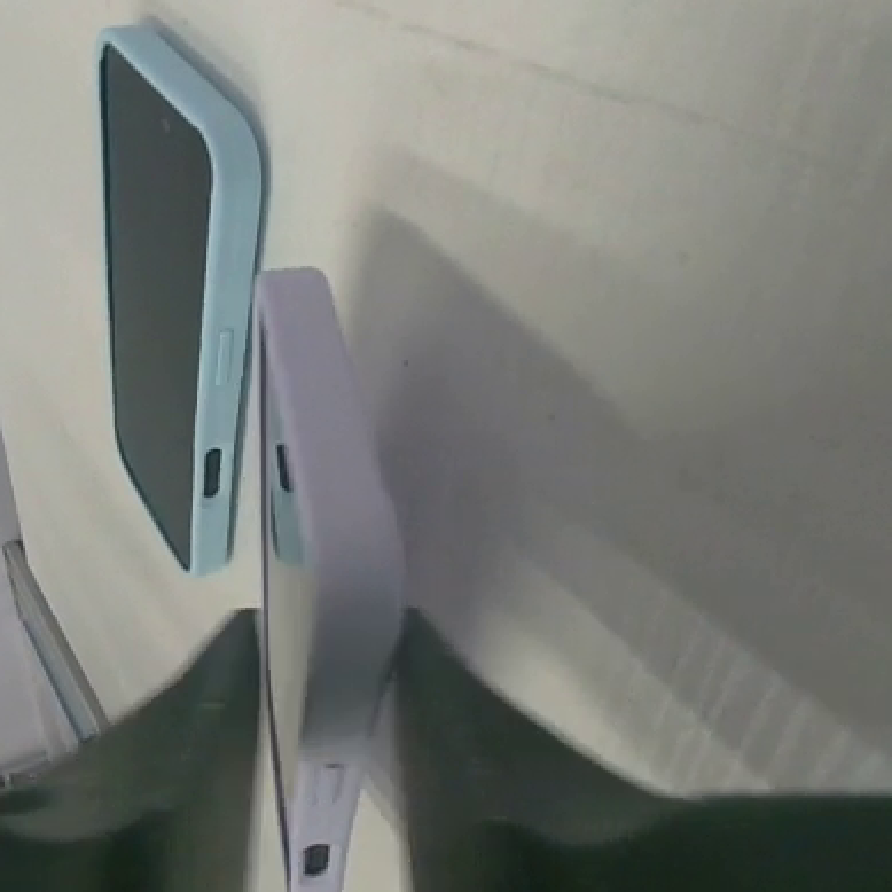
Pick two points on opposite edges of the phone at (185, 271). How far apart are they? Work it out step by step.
Physical size ≈ 14.6 cm
Edges: (177, 54), (197, 574)
Size in pixels = sqrt((197 - 177)^2 + (574 - 54)^2) = 520 px
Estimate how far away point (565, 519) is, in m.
0.14
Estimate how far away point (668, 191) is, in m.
0.11
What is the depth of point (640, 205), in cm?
11.6
